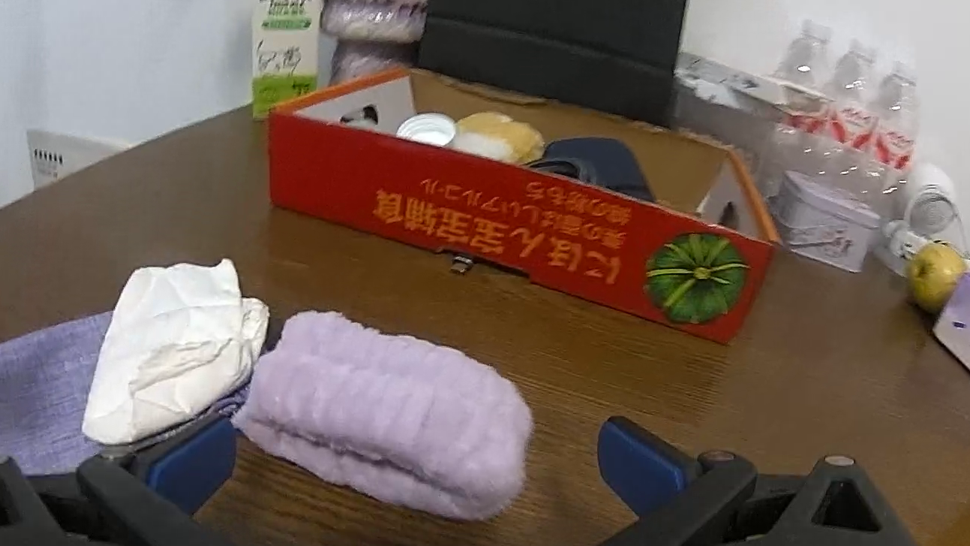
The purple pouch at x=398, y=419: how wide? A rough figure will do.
5 cm
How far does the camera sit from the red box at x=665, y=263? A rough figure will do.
29 cm
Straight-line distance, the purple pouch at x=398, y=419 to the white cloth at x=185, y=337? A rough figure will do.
11 cm
